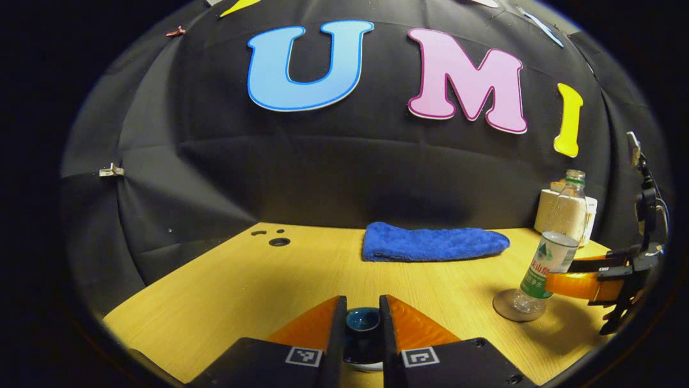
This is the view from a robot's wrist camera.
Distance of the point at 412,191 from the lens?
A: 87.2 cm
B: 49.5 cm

B: 49.5 cm

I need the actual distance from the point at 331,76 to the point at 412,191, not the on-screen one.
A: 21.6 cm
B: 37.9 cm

B: 37.9 cm

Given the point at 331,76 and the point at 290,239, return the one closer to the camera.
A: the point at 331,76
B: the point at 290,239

A: the point at 331,76

